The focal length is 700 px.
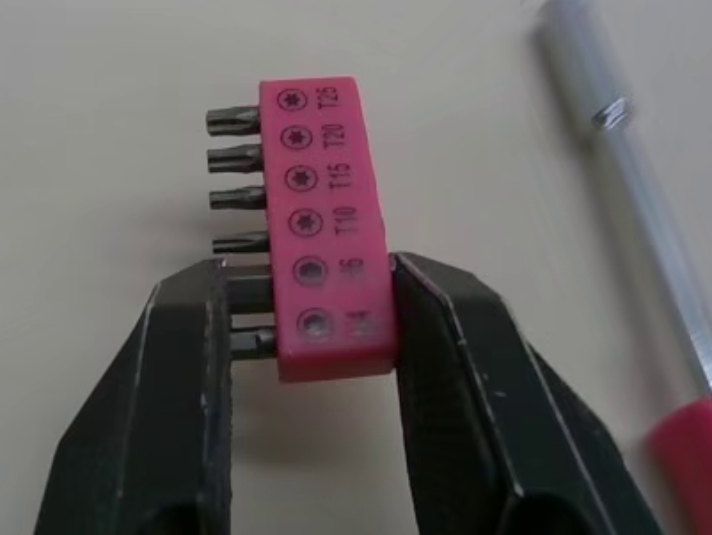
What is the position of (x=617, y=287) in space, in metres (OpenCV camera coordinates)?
(0.049, 0.004, 0.136)

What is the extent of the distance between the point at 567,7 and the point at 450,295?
0.401 ft

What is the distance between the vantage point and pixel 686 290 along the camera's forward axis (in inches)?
5.35

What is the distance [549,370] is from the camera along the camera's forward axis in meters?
0.071

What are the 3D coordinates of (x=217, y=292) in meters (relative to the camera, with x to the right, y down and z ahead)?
(-0.017, 0.003, 0.082)

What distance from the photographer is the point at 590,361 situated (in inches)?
5.01

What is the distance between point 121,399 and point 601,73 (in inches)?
5.34

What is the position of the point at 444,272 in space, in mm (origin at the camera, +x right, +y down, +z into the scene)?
(11, 1, 89)

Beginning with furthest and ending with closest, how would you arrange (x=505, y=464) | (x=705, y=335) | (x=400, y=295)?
(x=705, y=335) > (x=400, y=295) > (x=505, y=464)

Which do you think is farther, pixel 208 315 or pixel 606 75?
pixel 606 75

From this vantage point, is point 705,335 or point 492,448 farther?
point 705,335

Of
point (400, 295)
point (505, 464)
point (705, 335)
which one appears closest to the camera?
point (505, 464)

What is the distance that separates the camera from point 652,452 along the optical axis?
123mm

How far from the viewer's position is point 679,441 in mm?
119

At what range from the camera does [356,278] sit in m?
0.095

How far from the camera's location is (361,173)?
4.09 inches

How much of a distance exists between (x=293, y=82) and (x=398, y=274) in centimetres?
3.9

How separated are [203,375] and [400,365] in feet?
0.102

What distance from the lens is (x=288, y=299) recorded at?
93 mm

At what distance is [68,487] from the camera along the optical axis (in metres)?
0.059

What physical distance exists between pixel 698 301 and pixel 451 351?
0.083 meters

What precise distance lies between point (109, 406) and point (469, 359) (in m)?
0.035

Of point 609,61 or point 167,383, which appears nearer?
point 167,383
